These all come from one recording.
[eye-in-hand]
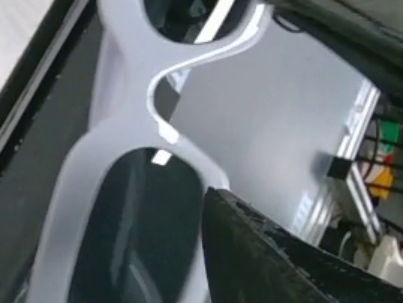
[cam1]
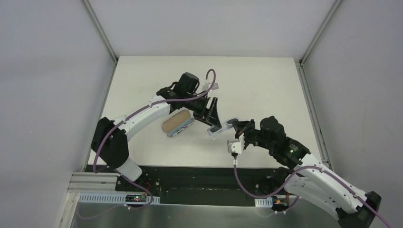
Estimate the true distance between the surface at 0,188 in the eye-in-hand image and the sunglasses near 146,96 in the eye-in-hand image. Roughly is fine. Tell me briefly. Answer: 253 millimetres
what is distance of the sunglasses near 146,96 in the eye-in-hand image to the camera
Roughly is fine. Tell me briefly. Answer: Roughly 152 millimetres from the viewpoint.
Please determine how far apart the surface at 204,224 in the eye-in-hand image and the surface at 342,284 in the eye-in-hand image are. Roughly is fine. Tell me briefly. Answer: 57 millimetres or so.
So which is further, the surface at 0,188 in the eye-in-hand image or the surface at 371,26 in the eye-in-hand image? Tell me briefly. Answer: the surface at 0,188 in the eye-in-hand image
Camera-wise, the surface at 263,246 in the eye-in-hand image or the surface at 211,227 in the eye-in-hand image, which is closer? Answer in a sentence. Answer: The surface at 263,246 in the eye-in-hand image is closer to the camera.
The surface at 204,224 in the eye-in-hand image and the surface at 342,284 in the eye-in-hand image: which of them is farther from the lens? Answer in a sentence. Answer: It would be the surface at 204,224 in the eye-in-hand image.
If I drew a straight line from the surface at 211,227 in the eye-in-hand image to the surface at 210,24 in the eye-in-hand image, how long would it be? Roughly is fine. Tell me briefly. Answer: Straight line: 50 millimetres.
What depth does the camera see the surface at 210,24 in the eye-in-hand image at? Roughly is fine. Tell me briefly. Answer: About 160 millimetres from the camera.
